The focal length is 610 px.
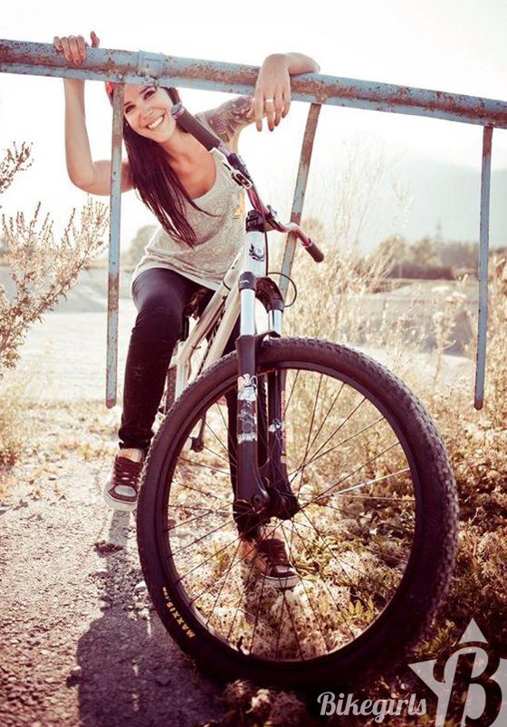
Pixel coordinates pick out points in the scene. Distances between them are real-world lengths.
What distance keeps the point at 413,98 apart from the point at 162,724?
2141 millimetres

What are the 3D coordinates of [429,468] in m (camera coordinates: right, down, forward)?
(0.41, 0.25, 1.45)

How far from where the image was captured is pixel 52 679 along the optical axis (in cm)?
163

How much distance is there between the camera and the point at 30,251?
3141 mm

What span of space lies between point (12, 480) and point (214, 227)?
69.3 inches

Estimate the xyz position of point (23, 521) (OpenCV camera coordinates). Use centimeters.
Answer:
(-101, 70, 271)

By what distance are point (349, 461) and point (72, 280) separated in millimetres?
1812

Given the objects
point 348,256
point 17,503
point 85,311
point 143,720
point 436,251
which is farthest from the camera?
point 436,251

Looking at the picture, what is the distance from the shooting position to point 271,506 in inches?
66.1

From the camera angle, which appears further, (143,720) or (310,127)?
(310,127)

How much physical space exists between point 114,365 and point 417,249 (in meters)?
37.5

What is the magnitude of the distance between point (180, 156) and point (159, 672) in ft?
5.86

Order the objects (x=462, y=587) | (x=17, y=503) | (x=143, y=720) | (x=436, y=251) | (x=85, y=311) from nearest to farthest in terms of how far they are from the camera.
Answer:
(x=143, y=720)
(x=462, y=587)
(x=17, y=503)
(x=85, y=311)
(x=436, y=251)

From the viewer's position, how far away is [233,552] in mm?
2445

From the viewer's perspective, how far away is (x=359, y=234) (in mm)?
3990

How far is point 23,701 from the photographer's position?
1540 mm

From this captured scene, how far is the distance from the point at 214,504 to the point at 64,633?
1331mm

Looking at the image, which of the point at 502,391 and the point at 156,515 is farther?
the point at 502,391

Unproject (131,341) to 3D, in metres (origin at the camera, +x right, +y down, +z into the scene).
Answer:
(-0.43, -0.08, 2.17)

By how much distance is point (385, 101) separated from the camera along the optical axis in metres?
2.22

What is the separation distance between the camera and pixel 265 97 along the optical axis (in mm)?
1992

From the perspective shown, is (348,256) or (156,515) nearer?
(156,515)

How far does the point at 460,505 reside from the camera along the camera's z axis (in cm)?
283
